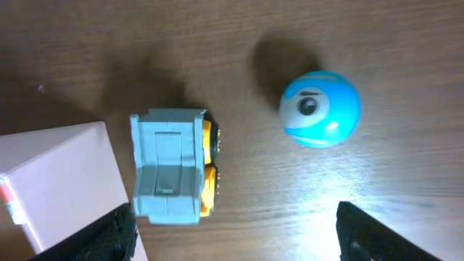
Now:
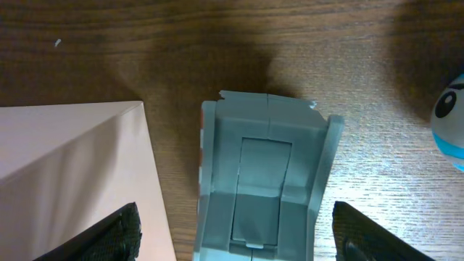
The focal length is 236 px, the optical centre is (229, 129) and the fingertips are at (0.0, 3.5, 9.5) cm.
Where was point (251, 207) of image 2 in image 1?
[166, 172]
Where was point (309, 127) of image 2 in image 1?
[187, 122]
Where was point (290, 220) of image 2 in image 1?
[187, 176]
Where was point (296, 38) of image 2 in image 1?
[197, 72]
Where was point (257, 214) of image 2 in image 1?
[169, 175]
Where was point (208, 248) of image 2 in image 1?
[142, 195]
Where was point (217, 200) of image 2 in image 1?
[146, 170]
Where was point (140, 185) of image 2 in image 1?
[105, 173]
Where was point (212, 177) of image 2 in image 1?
[141, 157]
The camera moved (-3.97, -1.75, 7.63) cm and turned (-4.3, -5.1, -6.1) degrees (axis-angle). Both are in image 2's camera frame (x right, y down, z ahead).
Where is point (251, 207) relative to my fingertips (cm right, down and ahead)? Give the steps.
Same point in image 1: (166, 172)
Lens distortion: small
Without the rotation = (166, 172) rotated by (4.3, 5.1, 6.1) degrees = (185, 148)
Shift in x = 185 - 251 = -66 px
Pixels from centre = 185 - 229 = -44 px
Depth = (focal length * move right - pixels from centre * move ahead) / shift = (236 * (-3.97) - (-44) * 7.63) / (-66) = (-936.92 - (-335.72)) / (-66) = -601.2 / (-66) = 9.1 cm
Right of the camera = (x - centre x) * depth / focal length = (251 - 229) * 9.1 / 236 = 0.8 cm
Down from the camera = (y - centre y) * depth / focal length = (207 - 129) * 9.1 / 236 = 3.0 cm
From the fingertips = (right, down, depth) - fingertips = (0.8, 3.0, 9.1) - (0.0, 3.5, 9.5) = (0.8, -0.5, -0.4) cm
Between the fingers? yes
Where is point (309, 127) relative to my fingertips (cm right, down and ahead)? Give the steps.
Same point in image 1: (187, 122)
Lens distortion: small
Without the rotation = (187, 122) rotated by (4.3, 5.1, 6.1) degrees = (210, 101)
Shift in x = 210 - 309 = -99 px
Pixels from centre = 210 - 229 = -19 px
Depth = (focal length * move right - pixels from centre * move ahead) / shift = (236 * (-3.97) - (-19) * 7.63) / (-99) = (-936.92 - (-144.97)) / (-99) = -791.95 / (-99) = 8.0 cm
Right of the camera = (x - centre x) * depth / focal length = (309 - 229) * 8.0 / 236 = 2.7 cm
Down from the camera = (y - centre y) * depth / focal length = (127 - 129) * 8.0 / 236 = -0.1 cm
From the fingertips = (right, down, depth) - fingertips = (2.7, -0.1, 8.0) - (0.0, 3.5, 9.5) = (2.7, -3.6, -1.5) cm
Between the fingers? no
